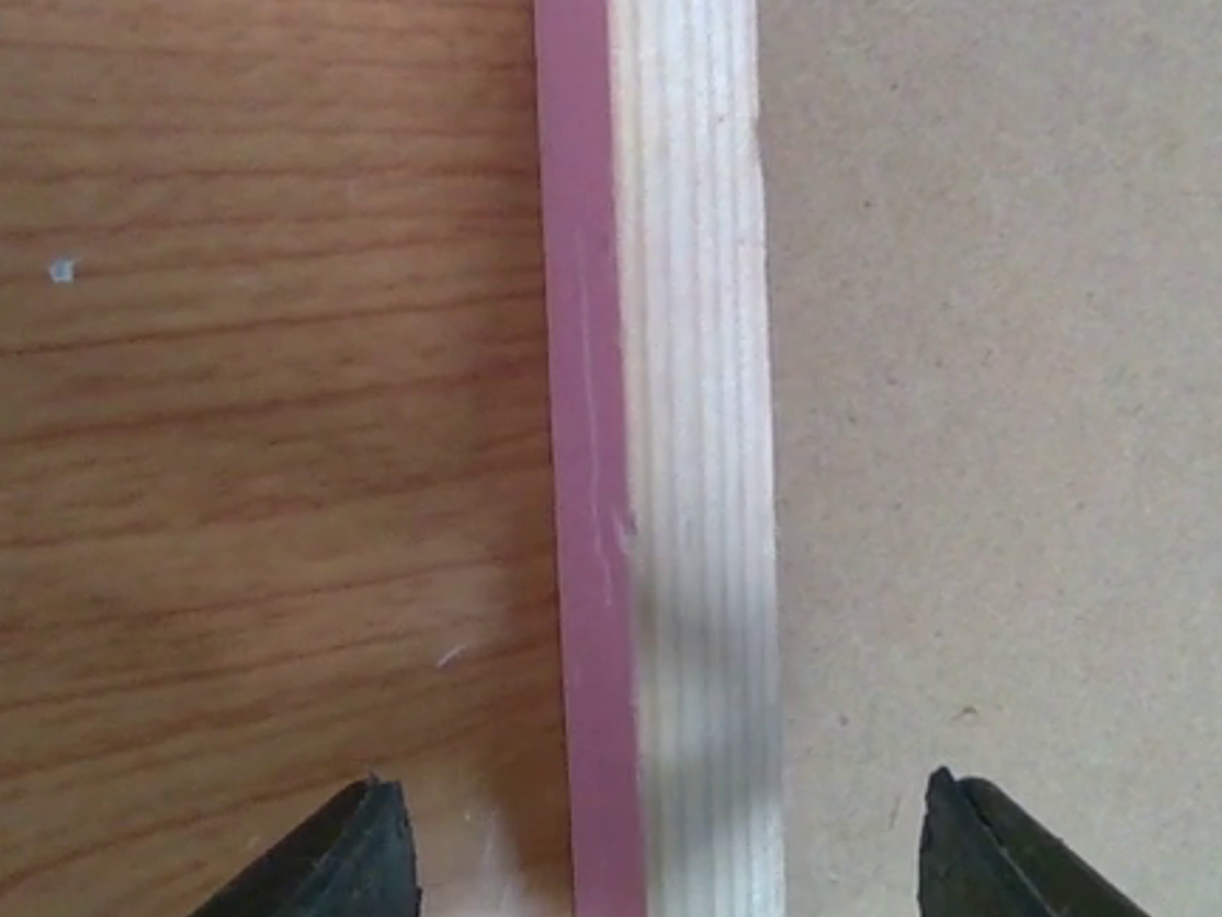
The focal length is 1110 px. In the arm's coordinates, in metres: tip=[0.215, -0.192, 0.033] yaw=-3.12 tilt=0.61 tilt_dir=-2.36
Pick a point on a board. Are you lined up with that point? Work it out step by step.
Board: pixel (1172, 329)
Spot straight below the gripper: (607, 804)
Error right in the image ~ 0.085 m
Error up in the image ~ 0.049 m
Image right, in the arm's axes = (cos(yaw), sin(yaw)) = (cos(-3.12), sin(-3.12)) = (-1.000, -0.022)
Image up, in the arm's axes = (-sin(yaw), cos(yaw)) = (0.022, -1.000)
Move = error right * image right + error up * image up = 0.085 * (-1.000, -0.022) + 0.049 * (0.022, -1.000) = (-0.084, -0.051) m
Target = tip + move = (0.215, -0.192) + (-0.084, -0.051) = (0.131, -0.243) m
Distance to move = sqrt((-0.084)**2 + (-0.051)**2) = 0.098 m
Lined up (within 0.02 m)? 0.098 >= 0.02, so no
